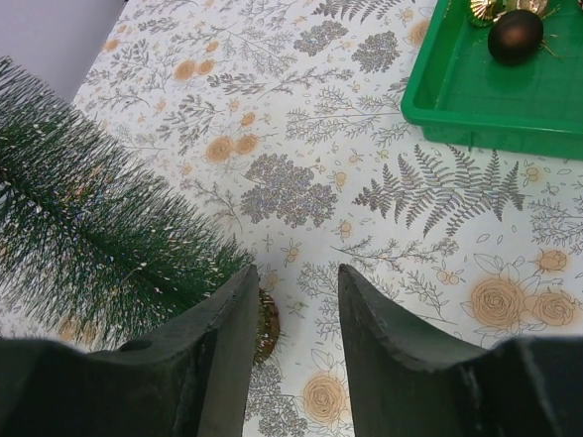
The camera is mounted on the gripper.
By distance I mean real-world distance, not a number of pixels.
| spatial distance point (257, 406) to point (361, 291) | 30.7 cm |
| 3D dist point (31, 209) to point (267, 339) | 22.9 cm |
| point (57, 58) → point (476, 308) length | 83.7 cm |
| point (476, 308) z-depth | 32.3 cm |
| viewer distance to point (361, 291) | 11.0 cm |
